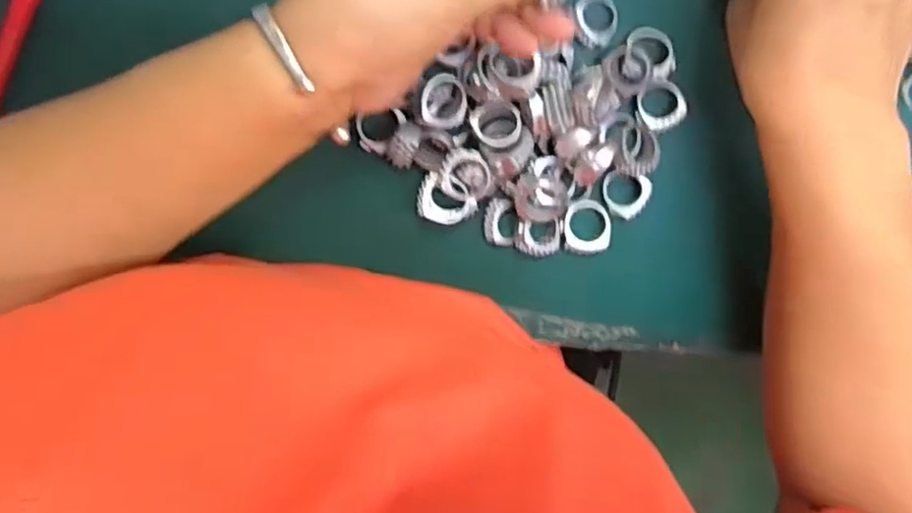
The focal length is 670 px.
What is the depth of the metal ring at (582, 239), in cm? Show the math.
Endpoints: (586, 198), (586, 255)
Actual size: about 2.9 cm
Size in pixels = 255 - 198 = 57 px
Distance from the camera = focal length * actual size / size in pixels = 670 * 2.9 / 57 = 34.1 cm
